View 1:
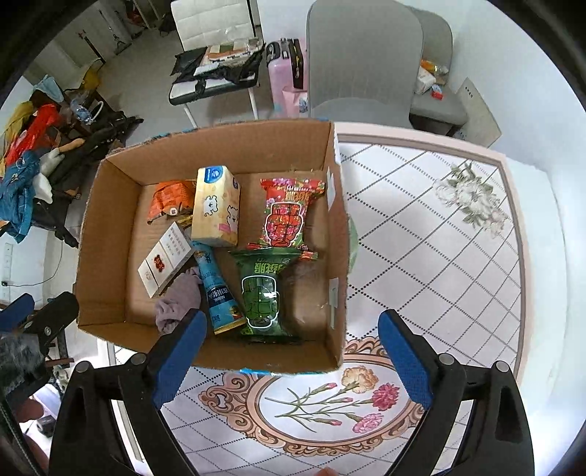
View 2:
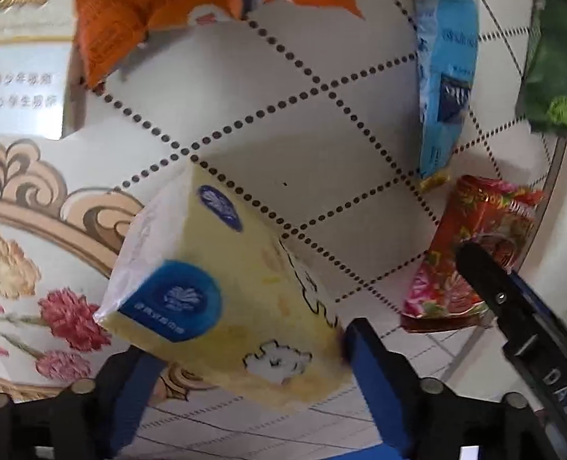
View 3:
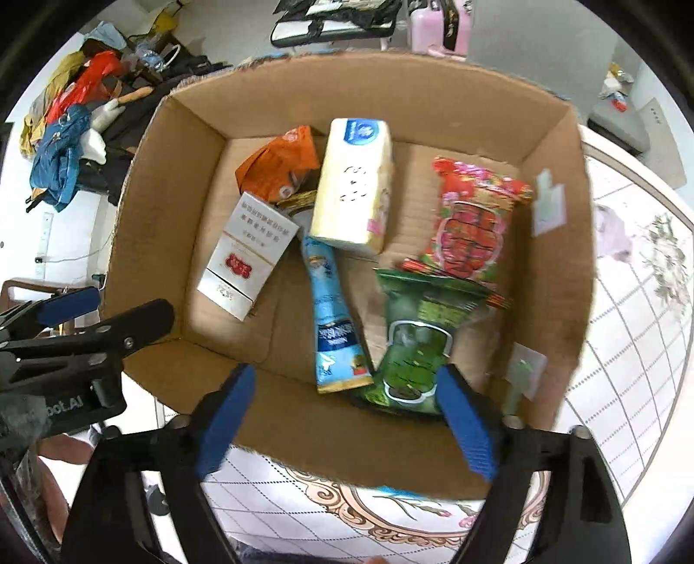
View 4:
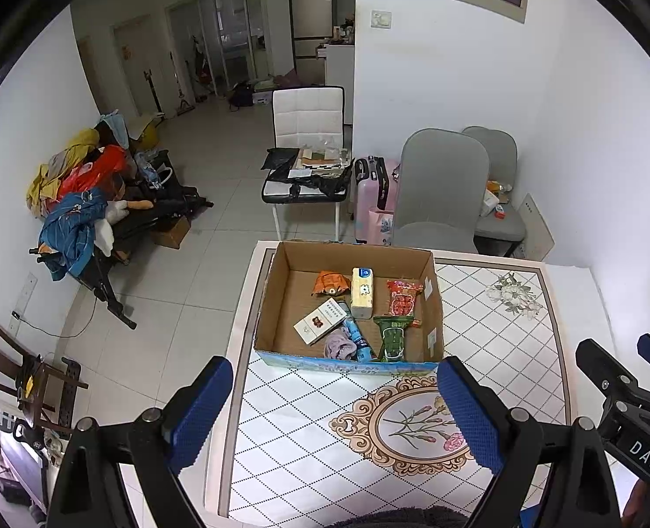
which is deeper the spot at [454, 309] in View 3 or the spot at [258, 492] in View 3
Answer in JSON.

{"value": "spot at [258, 492] in View 3"}

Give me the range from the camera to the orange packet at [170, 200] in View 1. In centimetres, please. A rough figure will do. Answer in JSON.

{"value_cm": 28}

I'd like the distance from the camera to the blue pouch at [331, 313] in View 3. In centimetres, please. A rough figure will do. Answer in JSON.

{"value_cm": 21}

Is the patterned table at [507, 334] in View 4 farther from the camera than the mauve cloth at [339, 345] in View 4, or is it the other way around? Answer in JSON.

{"value": "patterned table"}

